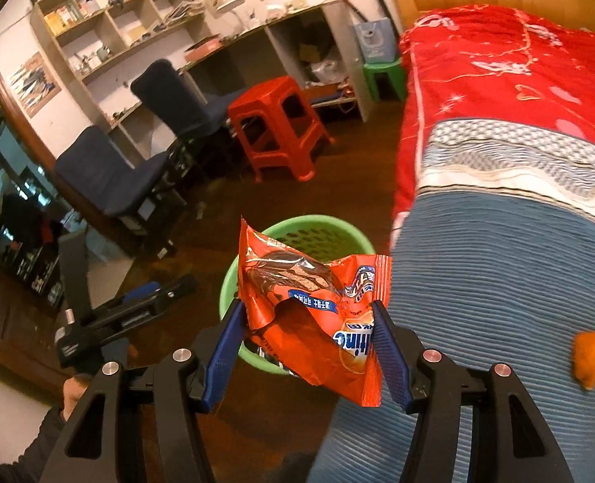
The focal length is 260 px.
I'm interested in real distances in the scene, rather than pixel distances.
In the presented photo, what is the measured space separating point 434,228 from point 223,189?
4.632 ft

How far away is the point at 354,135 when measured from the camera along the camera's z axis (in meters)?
1.304

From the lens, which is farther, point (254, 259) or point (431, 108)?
point (431, 108)

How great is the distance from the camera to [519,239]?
173 mm

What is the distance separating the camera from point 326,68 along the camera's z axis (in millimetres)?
1250

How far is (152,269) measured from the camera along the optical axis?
1.330 metres

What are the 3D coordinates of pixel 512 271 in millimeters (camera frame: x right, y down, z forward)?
(183, 27, 161)

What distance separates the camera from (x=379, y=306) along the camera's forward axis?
0.105m

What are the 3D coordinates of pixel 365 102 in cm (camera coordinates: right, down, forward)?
(39.7, -82.4, 132.7)

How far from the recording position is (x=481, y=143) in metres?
0.267

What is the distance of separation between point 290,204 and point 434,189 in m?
0.908

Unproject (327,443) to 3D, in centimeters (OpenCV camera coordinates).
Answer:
(2.3, 16.6, 16.1)

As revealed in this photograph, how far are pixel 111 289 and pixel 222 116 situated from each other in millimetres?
1377

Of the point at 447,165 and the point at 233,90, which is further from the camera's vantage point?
the point at 233,90

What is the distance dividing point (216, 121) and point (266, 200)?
0.524m

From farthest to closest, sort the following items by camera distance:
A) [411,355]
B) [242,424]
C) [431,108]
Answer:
[242,424] → [431,108] → [411,355]

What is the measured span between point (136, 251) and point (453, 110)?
1.785m

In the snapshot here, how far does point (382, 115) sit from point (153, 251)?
5.353 feet

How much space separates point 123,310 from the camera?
0.567 feet

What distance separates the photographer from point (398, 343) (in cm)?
7.8

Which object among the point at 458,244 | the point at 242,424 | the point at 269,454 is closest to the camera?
the point at 458,244

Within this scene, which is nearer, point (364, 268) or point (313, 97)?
point (364, 268)

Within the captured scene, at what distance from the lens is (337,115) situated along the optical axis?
4.760 feet
